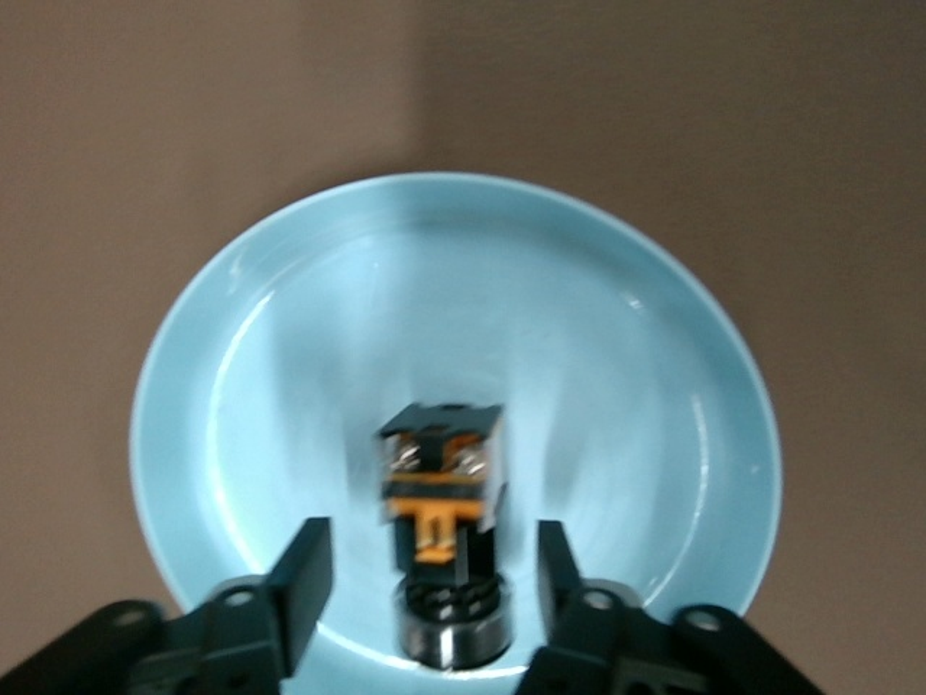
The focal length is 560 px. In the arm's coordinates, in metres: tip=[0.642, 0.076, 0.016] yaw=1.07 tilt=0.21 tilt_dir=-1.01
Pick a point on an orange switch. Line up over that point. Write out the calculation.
Orange switch: at (443, 487)
Where the gripper would land: (432, 566)
Error right in the picture ≈ 0.007 m
Error up in the picture ≈ 0.035 m
Picture right, in the arm's axes = (cos(yaw), sin(yaw)) = (cos(1.07), sin(1.07)) = (0.480, 0.877)
Picture up, in the arm's axes = (-sin(yaw), cos(yaw)) = (-0.877, 0.480)
Move = error right * picture right + error up * picture up = 0.007 * (0.480, 0.877) + 0.035 * (-0.877, 0.480) = (-0.027, 0.023) m
Target = tip + move = (0.642, 0.076) + (-0.027, 0.023) = (0.615, 0.099) m
Length of the move = sqrt((-0.027)^2 + 0.023^2) = 0.035 m
Lined up before moving (within 0.02 m)? 0.035 >= 0.02, so no
